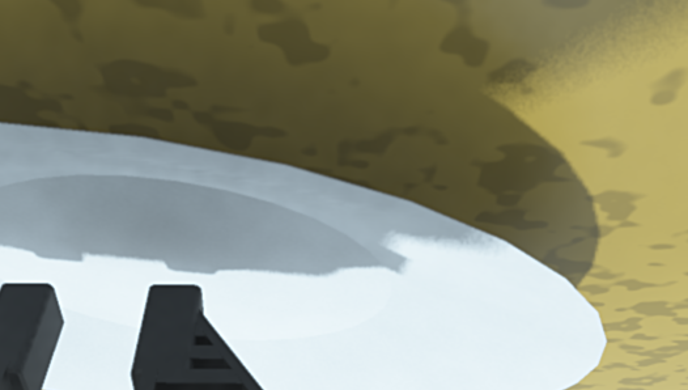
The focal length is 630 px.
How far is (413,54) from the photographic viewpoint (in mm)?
73

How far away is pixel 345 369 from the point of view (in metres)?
0.167

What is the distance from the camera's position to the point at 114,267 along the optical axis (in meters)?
0.128

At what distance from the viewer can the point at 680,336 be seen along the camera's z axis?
0.517 ft

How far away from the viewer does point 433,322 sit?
0.435ft

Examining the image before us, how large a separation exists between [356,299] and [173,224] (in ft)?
0.151

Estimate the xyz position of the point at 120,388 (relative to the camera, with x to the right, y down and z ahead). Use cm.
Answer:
(-6.6, 5.7, 18.3)

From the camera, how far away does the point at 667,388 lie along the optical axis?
20.0cm

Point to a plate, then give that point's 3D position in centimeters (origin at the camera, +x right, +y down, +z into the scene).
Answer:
(263, 268), at (-1.6, 1.5, 12.4)

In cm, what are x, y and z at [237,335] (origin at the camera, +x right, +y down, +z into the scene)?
(-2.9, 3.7, 16.8)

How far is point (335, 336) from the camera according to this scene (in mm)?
160

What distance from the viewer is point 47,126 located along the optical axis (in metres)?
0.089

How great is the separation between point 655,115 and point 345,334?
0.095m
